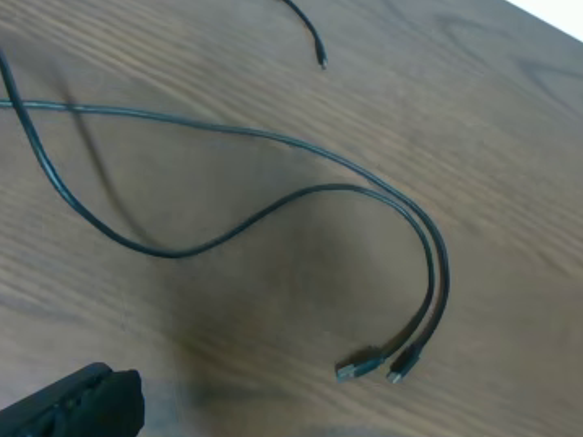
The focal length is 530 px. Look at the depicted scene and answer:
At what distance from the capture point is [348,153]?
46.0 cm

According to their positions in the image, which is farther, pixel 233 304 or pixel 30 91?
pixel 30 91

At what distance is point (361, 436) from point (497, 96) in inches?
14.78

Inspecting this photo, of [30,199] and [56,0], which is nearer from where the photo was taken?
[30,199]

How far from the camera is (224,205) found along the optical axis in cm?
41.2

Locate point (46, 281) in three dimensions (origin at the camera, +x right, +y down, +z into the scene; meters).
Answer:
(-0.151, 0.040, 0.363)

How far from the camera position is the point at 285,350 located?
1.227 ft

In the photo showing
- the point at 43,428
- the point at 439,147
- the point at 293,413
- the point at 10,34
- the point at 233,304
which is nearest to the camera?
the point at 43,428

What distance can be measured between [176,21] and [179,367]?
0.30 m

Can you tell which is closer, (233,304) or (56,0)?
(233,304)

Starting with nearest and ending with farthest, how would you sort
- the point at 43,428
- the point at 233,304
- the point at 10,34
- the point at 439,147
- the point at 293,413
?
the point at 43,428
the point at 293,413
the point at 233,304
the point at 10,34
the point at 439,147

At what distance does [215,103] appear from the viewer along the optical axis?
451 millimetres

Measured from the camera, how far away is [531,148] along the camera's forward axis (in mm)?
516

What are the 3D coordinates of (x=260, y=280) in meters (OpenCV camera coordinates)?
(-0.020, 0.044, 0.392)

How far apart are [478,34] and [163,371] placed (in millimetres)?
480

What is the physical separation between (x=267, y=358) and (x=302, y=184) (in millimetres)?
142

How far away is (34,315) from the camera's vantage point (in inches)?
13.88

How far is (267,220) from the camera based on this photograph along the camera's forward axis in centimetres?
41.5

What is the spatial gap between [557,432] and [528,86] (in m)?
0.37

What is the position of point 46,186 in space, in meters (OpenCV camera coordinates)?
(-0.163, -0.022, 0.390)

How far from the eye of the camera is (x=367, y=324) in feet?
1.29

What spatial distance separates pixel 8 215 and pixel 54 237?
0.03 meters

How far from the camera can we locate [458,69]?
54.1 cm
